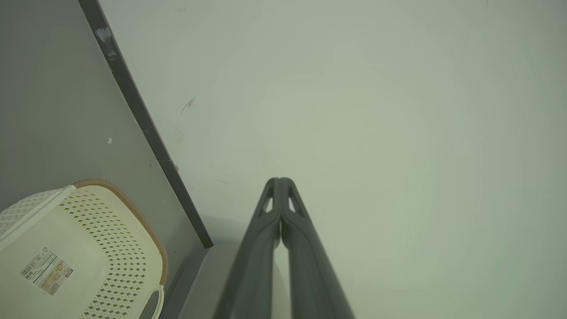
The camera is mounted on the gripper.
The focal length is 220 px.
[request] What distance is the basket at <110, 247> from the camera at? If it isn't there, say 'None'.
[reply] Approx. 17.2 inches
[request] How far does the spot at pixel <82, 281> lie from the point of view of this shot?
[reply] Approx. 15.6 inches
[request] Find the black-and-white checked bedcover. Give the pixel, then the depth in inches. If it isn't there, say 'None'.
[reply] None
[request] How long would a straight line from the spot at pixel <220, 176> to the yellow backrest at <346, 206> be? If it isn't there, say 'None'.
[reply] None
